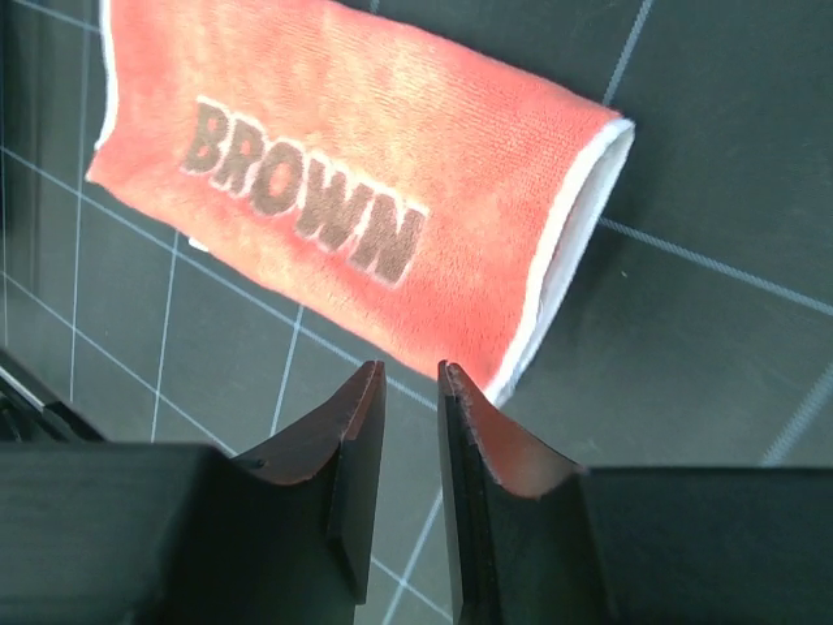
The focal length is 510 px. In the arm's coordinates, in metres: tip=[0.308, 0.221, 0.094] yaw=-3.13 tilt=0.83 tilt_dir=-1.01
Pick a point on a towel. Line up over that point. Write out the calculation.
Towel: pixel (395, 179)
Where the gripper would land: (475, 339)
Error right in the picture ≈ -0.042 m
Error up in the picture ≈ 0.059 m
Picture right, in the arm's axes = (cos(yaw), sin(yaw)) = (cos(-3.13), sin(-3.13)) = (-1.000, -0.012)
Picture up, in the arm's axes = (-sin(yaw), cos(yaw)) = (0.012, -1.000)
Move = error right * picture right + error up * picture up = -0.042 * (-1.000, -0.012) + 0.059 * (0.012, -1.000) = (0.043, -0.058) m
Goal = tip + move = (0.308, 0.221) + (0.043, -0.058) = (0.351, 0.163) m
Distance to move = sqrt(0.043^2 + (-0.058)^2) = 0.072 m
Lined up before the move (within 0.02 m)? 0.072 >= 0.02, so no
